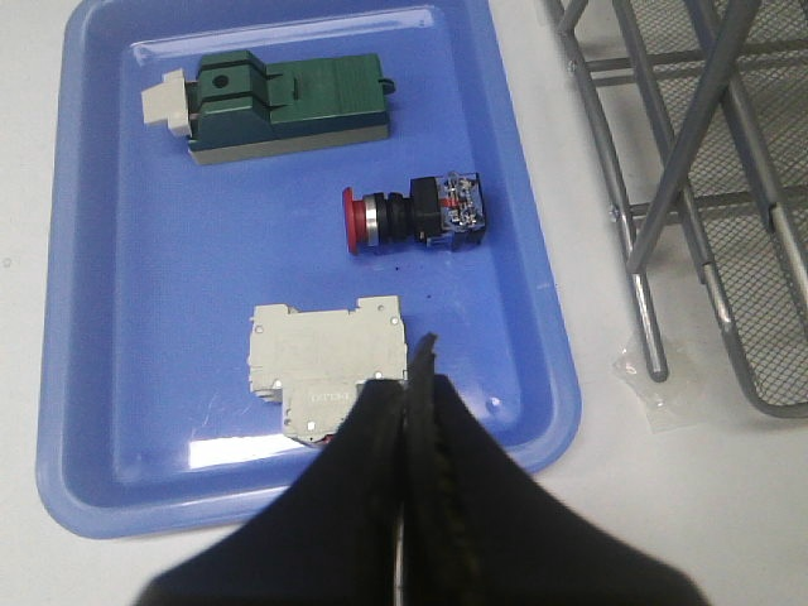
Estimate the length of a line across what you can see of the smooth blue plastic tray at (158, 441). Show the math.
Actual span ≈ 26.4 cm
Opposite edges: (49, 268), (548, 268)
Span in the image = 548 - 49 = 499 px
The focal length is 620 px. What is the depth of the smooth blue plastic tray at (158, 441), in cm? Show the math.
Depth = focal length * actual span / span in the image = 620 * 26.4 / 499 = 32.8 cm
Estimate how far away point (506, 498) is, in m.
0.075
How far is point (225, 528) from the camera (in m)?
0.306
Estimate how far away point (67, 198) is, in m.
0.347
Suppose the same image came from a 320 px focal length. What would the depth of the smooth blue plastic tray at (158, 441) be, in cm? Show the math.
Depth = focal length * actual span / span in the image = 320 * 26.4 / 499 = 16.9 cm
